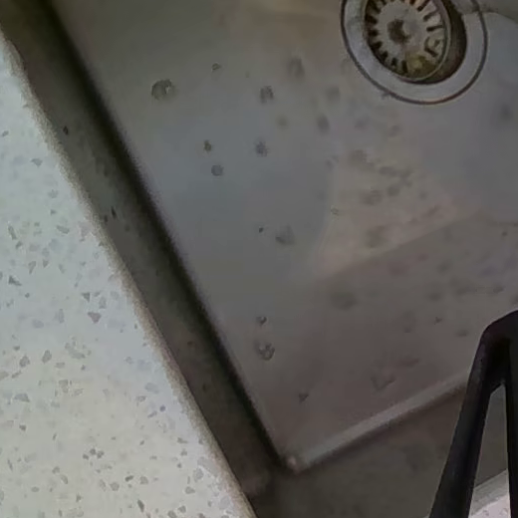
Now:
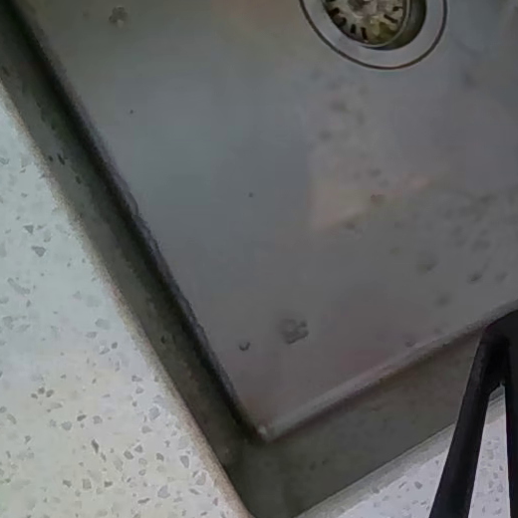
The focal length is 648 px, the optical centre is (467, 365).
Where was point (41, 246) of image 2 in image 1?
[94, 315]
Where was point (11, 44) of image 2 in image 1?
[61, 82]
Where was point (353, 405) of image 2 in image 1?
[380, 438]
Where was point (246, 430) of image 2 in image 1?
[277, 461]
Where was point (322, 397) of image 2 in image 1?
[350, 429]
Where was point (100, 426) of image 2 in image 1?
[145, 488]
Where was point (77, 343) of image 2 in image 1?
[125, 408]
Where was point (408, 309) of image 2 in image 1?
[437, 343]
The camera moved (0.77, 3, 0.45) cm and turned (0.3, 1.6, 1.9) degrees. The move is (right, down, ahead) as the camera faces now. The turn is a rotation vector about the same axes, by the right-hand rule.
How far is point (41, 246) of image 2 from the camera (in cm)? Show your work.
In image 1: (94, 315)
Lens distortion: too large to triangulate
Estimated depth ≈ 22.9 cm
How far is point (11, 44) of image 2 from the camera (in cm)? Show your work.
In image 1: (61, 82)
Lens distortion: too large to triangulate
Estimated depth ≈ 39.5 cm
